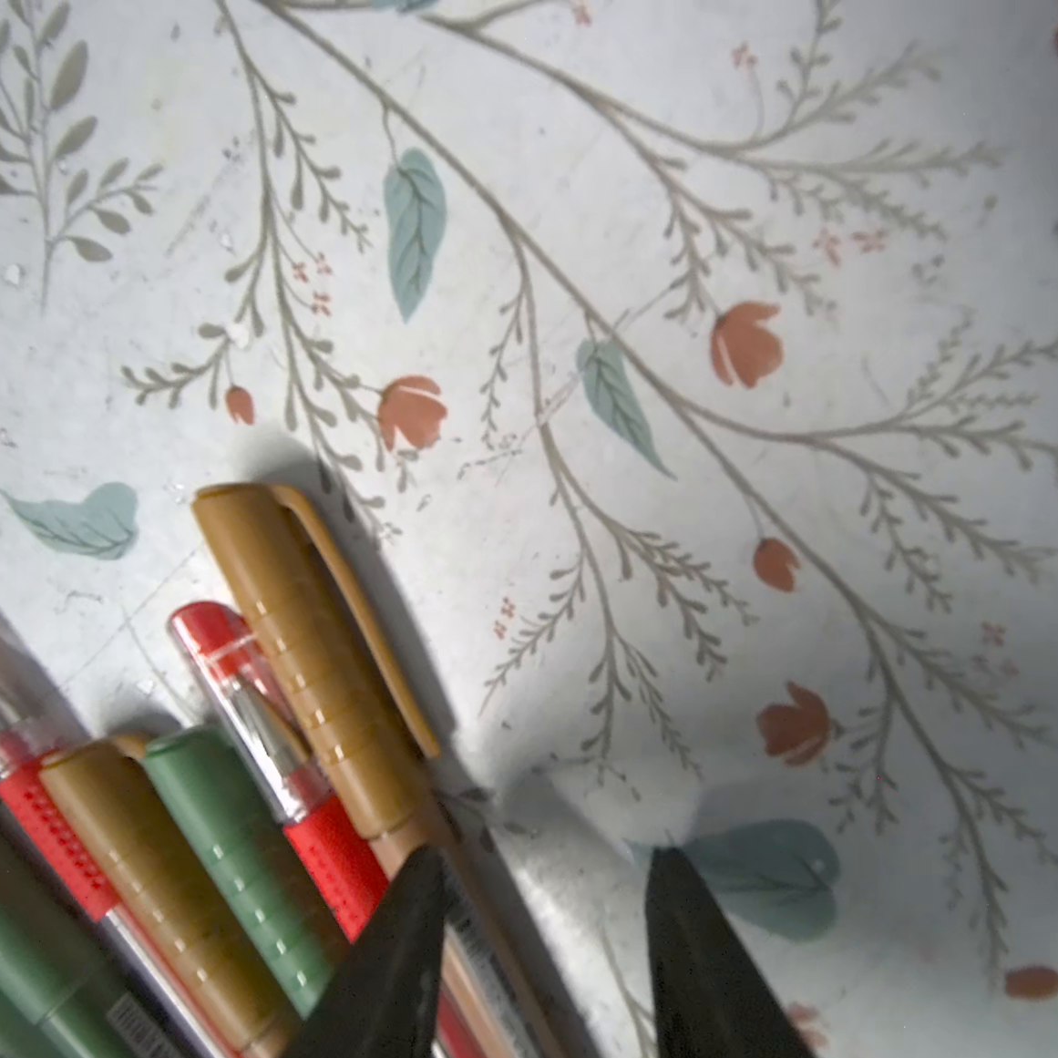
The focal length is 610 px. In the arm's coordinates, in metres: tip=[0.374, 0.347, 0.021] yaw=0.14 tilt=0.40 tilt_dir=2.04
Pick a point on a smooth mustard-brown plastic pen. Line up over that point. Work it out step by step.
Smooth mustard-brown plastic pen: at (282, 563)
Going straight down, the gripper lands at: (567, 849)
Gap right in the image: about -0.043 m
Gap up in the image: about 0.046 m
Image right, in the arm's axes = (cos(yaw), sin(yaw)) = (cos(0.14), sin(0.14)) = (0.990, 0.140)
Image up, in the arm's axes = (-sin(yaw), cos(yaw)) = (-0.140, 0.990)
Move = gap right * image right + gap up * image up = -0.043 * (0.990, 0.140) + 0.046 * (-0.140, 0.990) = (-0.049, 0.040) m
Goal = tip + move = (0.374, 0.347) + (-0.049, 0.040) = (0.325, 0.387) m
Distance to move = sqrt((-0.049)^2 + 0.040^2) = 0.063 m
Lined up before the move (within 0.02 m)? 0.063 >= 0.02, so no
